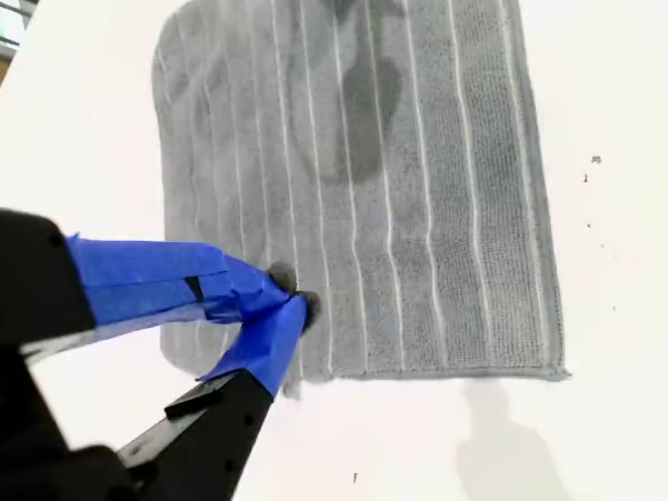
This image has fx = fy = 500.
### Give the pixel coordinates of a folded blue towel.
I can't tell, because I don't see any folded blue towel.

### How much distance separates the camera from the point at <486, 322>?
23.3 centimetres

